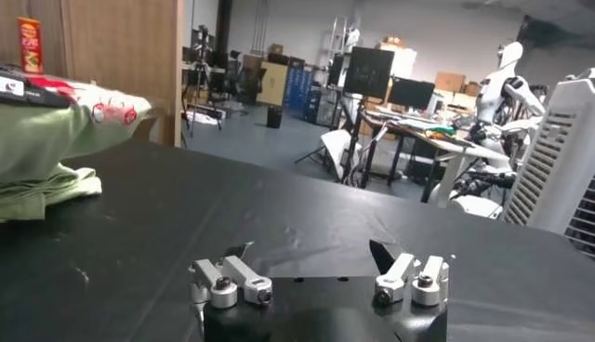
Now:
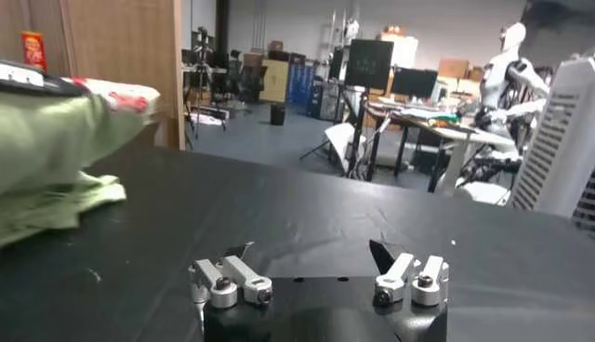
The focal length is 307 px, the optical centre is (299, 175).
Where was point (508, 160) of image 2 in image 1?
[502, 175]
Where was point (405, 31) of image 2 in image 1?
[405, 42]
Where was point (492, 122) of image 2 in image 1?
[487, 136]
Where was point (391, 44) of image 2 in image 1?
[392, 53]
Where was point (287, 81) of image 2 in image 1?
[285, 84]
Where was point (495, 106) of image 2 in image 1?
[490, 121]
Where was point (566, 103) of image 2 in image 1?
[563, 122]
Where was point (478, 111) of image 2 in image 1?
[473, 125]
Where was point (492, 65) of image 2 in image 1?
[489, 81]
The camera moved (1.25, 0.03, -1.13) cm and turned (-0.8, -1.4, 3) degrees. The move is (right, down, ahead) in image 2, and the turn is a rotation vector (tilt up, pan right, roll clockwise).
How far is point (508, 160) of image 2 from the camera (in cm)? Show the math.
In image 1: (502, 175)
Lens distortion: small
Corrected for the turn = (502, 175) rotated by (0.8, 1.4, -3) degrees = (513, 160)
Shift in x = 513 - 508 = 5 px, too small to triangulate
Estimated depth ≈ 135.5 cm
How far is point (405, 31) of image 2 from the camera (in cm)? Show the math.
In image 1: (405, 42)
Lens distortion: small
Corrected for the turn = (405, 42) rotated by (0.8, 1.4, -3) degrees = (407, 30)
Shift in x = 407 - 405 = 2 px, too small to triangulate
Estimated depth ≈ 662.9 cm
